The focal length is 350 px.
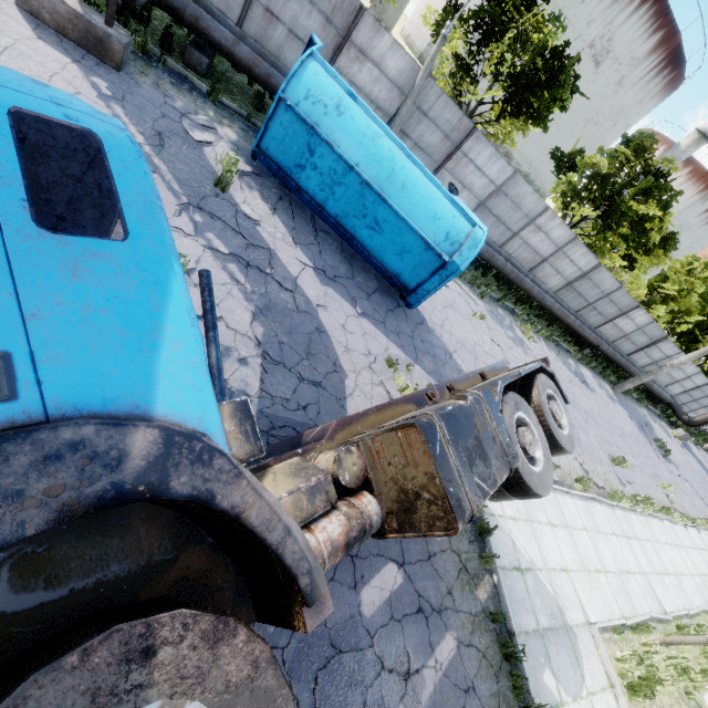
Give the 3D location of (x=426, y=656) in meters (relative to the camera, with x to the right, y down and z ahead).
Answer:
(1.02, 4.25, 4.98)

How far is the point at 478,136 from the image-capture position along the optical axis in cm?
1441

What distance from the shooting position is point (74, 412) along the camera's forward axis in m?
1.28

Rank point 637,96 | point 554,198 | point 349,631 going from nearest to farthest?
1. point 349,631
2. point 554,198
3. point 637,96

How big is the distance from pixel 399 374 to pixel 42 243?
6839mm

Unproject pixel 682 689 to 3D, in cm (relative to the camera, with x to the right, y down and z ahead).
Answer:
(788, 807, 851)

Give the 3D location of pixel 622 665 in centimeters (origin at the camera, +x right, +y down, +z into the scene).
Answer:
(575, 667, 758)

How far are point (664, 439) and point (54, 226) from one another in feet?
106

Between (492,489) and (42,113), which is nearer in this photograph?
(42,113)

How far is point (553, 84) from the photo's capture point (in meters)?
15.1

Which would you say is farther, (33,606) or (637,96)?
(637,96)

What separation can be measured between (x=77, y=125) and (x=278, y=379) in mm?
4457

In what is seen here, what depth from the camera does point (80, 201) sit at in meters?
2.43

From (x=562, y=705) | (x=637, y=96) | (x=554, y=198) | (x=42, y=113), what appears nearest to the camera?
(x=42, y=113)

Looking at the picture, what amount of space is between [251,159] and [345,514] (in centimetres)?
948

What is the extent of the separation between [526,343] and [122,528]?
16.7m

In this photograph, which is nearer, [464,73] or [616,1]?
[464,73]

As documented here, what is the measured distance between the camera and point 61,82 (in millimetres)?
6434

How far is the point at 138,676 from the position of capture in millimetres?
1201

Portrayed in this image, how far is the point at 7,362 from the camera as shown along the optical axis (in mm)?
1200

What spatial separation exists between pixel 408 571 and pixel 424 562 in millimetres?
411

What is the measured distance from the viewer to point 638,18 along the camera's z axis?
59.1 metres

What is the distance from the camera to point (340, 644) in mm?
4355
